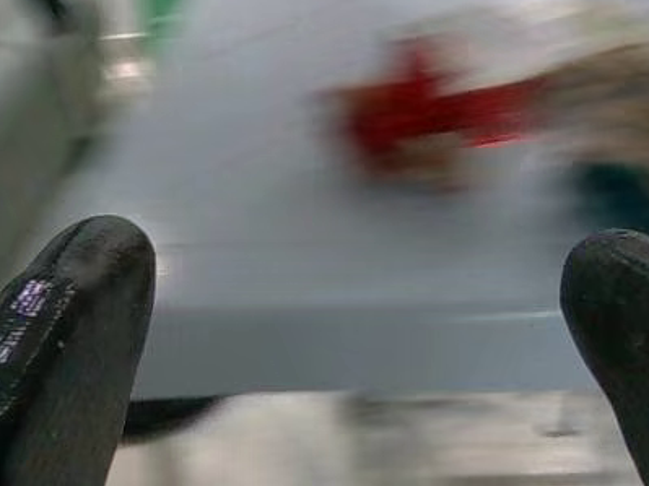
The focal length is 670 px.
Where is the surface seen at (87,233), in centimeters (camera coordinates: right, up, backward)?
(-3.3, 0.1, -9.1)

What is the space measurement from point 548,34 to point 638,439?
12.81 inches

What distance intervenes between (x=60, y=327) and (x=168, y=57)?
381mm

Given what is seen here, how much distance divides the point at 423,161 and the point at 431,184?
0.73 inches

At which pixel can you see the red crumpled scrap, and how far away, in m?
[418, 121], 0.269 m

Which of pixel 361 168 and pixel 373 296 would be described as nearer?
pixel 373 296

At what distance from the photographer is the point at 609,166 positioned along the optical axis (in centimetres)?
24.6

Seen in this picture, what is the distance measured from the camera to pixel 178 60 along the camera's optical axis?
16.30 inches

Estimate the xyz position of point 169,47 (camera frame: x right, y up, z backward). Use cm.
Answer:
(-10.4, 13.1, -43.3)

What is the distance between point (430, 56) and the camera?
27.8cm

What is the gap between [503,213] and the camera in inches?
10.63

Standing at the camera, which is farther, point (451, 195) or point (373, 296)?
point (451, 195)

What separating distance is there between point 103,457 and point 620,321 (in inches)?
2.71

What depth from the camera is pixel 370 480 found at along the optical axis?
0.958 m

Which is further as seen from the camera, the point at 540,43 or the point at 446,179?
the point at 540,43

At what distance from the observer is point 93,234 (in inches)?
3.54

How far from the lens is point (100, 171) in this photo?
1.000 ft

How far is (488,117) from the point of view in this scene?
26.7cm
